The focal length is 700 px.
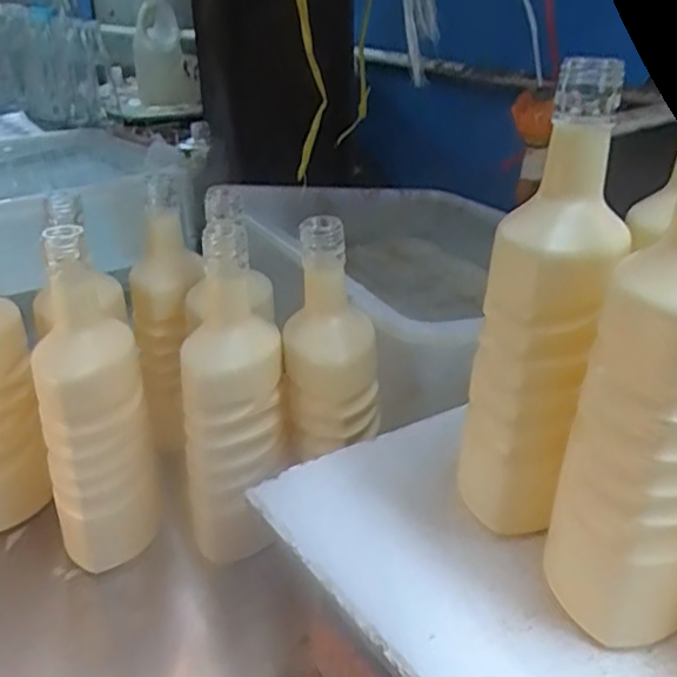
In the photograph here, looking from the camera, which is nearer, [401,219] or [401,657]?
[401,657]

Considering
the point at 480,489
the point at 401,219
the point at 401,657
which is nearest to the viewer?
the point at 401,657

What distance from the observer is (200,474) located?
502 mm

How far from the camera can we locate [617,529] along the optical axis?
1.030ft

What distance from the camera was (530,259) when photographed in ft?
1.15

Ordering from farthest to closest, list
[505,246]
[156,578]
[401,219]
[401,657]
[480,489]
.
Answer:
[401,219], [156,578], [480,489], [505,246], [401,657]

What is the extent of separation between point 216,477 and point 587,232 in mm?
303

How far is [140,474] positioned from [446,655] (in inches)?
11.29

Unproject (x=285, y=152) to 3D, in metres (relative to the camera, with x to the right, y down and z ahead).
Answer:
(-0.073, -0.255, 0.962)

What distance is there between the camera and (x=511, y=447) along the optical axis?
0.38 metres

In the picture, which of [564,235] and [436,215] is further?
[436,215]

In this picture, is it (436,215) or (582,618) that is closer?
(582,618)

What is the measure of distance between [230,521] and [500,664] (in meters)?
0.26

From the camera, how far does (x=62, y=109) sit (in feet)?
3.74

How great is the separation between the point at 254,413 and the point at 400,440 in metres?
0.11

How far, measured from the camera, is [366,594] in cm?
36.7

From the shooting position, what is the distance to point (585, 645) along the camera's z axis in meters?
0.34

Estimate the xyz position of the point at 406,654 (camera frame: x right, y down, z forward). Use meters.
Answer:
(0.032, 0.150, 0.333)

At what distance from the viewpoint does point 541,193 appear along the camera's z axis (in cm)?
37.0

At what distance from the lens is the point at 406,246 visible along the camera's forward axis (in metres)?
0.97

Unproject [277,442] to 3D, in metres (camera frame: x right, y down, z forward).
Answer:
(-0.046, 0.079, 0.531)

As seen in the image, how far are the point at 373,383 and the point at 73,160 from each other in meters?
0.78

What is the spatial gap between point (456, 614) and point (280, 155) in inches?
28.98
